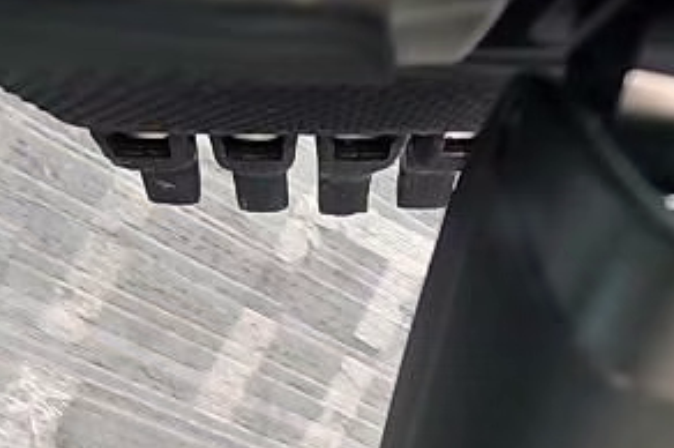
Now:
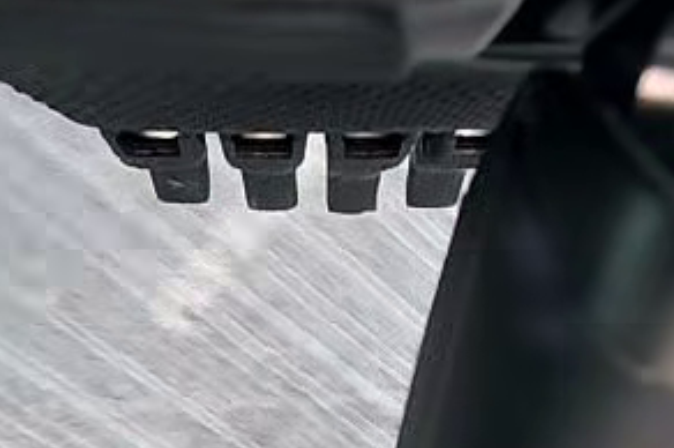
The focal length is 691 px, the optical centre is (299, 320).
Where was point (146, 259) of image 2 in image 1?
[276, 443]
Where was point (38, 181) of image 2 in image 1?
[177, 403]
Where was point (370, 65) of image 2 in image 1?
on the gripper
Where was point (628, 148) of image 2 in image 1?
on the gripper
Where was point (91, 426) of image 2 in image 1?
out of view
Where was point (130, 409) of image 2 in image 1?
out of view
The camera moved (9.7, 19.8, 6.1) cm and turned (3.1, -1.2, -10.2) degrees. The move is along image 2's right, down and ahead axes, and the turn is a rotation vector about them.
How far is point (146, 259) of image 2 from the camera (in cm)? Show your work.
In image 1: (276, 443)
Lens distortion: small
With the camera's turn undone = (276, 443) rotated by (-3.1, 1.2, 10.2) degrees = (265, 477)
Disparity in y = 477 - 259 = 218 px
Pixels from centre = 477 - 320 = 157 px
Depth = (focal length · move down - pixels from centre · move ahead) / disparity = (691 · 19.8 - 157 · 6.1) / 218 = (13681.8 - 957.7) / 218 = 12724.1 / 218 = 58.4 cm
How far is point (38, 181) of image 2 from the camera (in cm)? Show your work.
In image 1: (177, 403)
Lens distortion: small
With the camera's turn undone = (177, 403) rotated by (-3.1, 1.2, 10.2) degrees = (175, 419)
Disparity in y = 419 - 181 = 238 px
Pixels from centre = 419 - 320 = 99 px
Depth = (focal length · move down - pixels from centre · move ahead) / disparity = (691 · 19.8 - 99 · 6.1) / 238 = (13681.8 - 603.9) / 238 = 13077.9 / 238 = 54.9 cm
